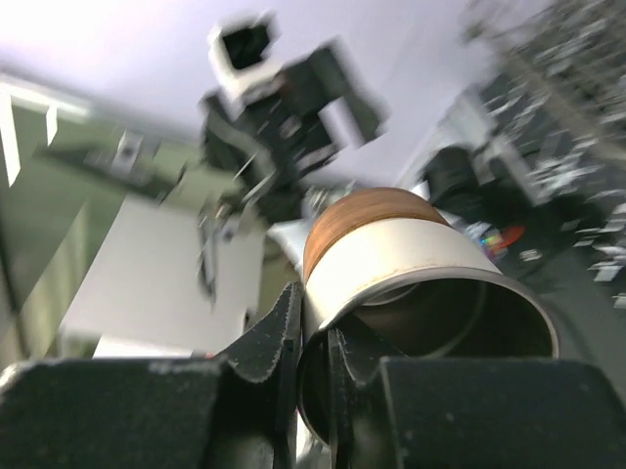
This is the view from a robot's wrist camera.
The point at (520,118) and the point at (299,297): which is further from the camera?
the point at (520,118)

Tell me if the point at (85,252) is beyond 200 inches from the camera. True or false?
false

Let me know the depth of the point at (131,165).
30.5 inches

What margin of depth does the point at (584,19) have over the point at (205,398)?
18.5 inches

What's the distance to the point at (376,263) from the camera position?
4.1 inches

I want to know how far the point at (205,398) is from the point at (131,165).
33.1 inches

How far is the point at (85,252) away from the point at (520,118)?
142.4 inches

